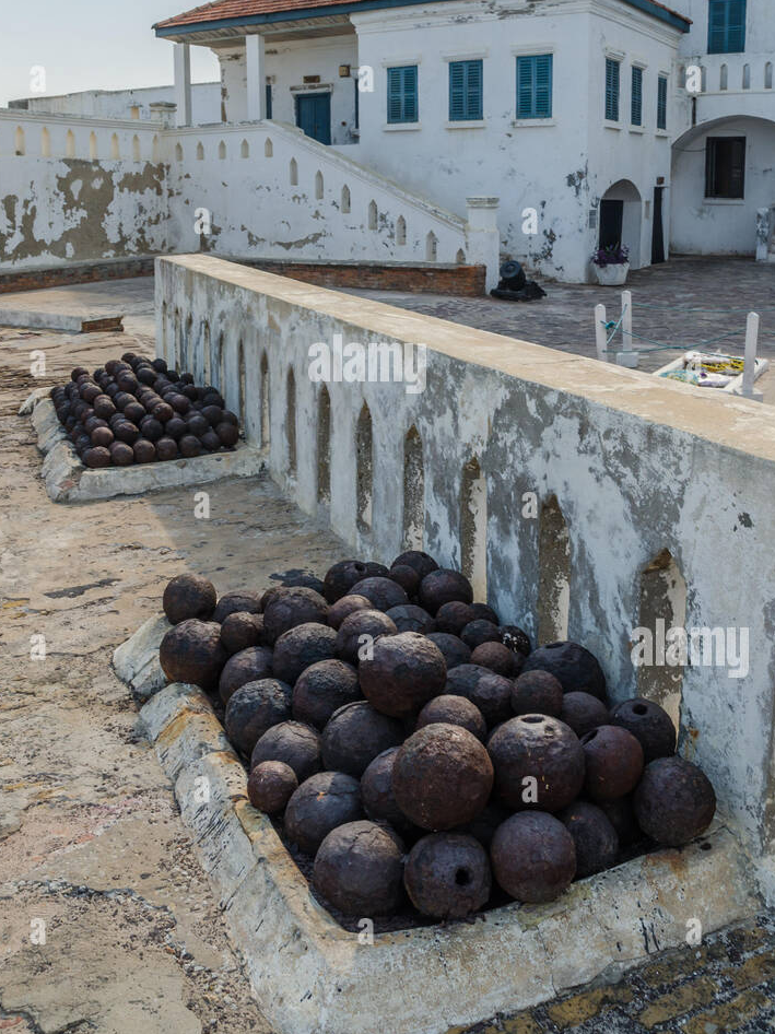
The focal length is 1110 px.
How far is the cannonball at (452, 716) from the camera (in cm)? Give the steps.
Endpoints: (417, 716), (487, 730)
Actual size ≈ 21.1 cm
Size in pixels = √((487 - 417)² + (730 - 716)²) = 71 px
Distance = focal length · actual size / size in pixels = 1110 · 21.1 / 71 = 329.9 cm
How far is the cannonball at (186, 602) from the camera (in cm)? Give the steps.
Endpoints: (162, 599), (217, 599)
Actual size ≈ 23.5 cm
Size in pixels = 217 - 162 = 55 px
Distance = focal length · actual size / size in pixels = 1110 · 23.5 / 55 = 474.3 cm
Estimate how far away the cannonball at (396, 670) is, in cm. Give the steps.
Endpoints: (358, 675), (447, 675)
Actual size ≈ 28.0 cm
Size in pixels = 447 - 358 = 89 px
Distance = focal length · actual size / size in pixels = 1110 · 28.0 / 89 = 349.2 cm
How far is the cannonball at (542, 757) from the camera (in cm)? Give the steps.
Endpoints: (537, 714), (537, 810)
Actual size ≈ 26.8 cm
Size in pixels = 810 - 714 = 96 px
Distance = focal length · actual size / size in pixels = 1110 · 26.8 / 96 = 309.9 cm
